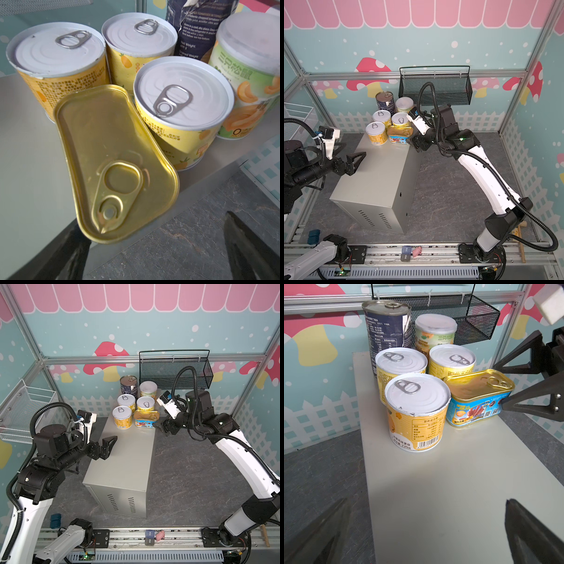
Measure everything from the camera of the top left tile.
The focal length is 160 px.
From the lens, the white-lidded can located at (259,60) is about 3.7 inches away.
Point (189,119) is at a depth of 3.9 inches.
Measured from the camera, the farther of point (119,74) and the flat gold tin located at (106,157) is point (119,74).
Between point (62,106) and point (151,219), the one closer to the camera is point (151,219).
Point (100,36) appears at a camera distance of 5.8 inches.
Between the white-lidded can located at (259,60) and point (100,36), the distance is 5.2 inches.
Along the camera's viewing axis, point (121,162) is 3.7 inches out.
